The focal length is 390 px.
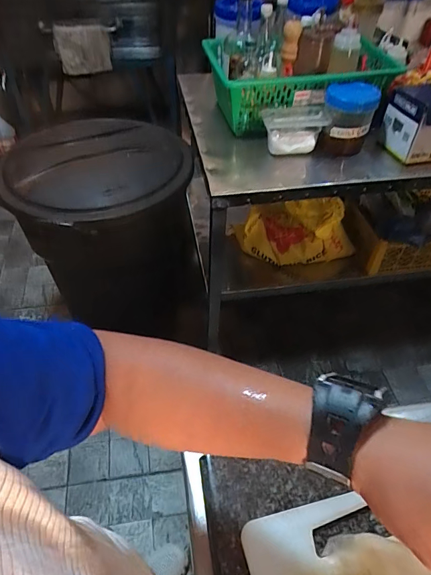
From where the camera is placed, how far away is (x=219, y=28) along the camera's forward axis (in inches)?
50.16

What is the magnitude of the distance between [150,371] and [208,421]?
0.06 m

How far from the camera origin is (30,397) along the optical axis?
23.6 cm

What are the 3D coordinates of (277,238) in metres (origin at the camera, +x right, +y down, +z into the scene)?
(0.218, -0.172, 1.410)

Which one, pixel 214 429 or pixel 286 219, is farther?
pixel 286 219

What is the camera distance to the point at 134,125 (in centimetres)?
134.2

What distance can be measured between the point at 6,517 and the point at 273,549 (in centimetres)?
28.6

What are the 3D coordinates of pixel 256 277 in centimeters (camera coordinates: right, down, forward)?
(15.2, -3.8, 149.9)

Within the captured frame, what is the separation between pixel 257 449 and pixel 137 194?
3.025 ft

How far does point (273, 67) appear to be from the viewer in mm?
1125

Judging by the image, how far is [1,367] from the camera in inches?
9.18

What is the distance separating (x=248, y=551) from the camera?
0.39 m

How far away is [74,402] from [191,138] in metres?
1.20

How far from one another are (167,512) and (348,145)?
1218mm

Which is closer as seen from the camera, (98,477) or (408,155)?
(408,155)

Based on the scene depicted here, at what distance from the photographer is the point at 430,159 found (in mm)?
1138

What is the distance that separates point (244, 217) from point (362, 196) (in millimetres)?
453

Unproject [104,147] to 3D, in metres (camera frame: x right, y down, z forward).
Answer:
(-0.339, -0.427, 1.214)

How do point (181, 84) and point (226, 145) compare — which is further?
point (181, 84)

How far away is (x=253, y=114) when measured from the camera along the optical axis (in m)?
1.17

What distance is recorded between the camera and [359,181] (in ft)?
3.49

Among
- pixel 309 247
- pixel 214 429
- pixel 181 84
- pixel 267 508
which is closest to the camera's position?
pixel 214 429

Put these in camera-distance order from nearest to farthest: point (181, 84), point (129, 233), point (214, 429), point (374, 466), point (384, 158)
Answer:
point (374, 466), point (214, 429), point (129, 233), point (384, 158), point (181, 84)
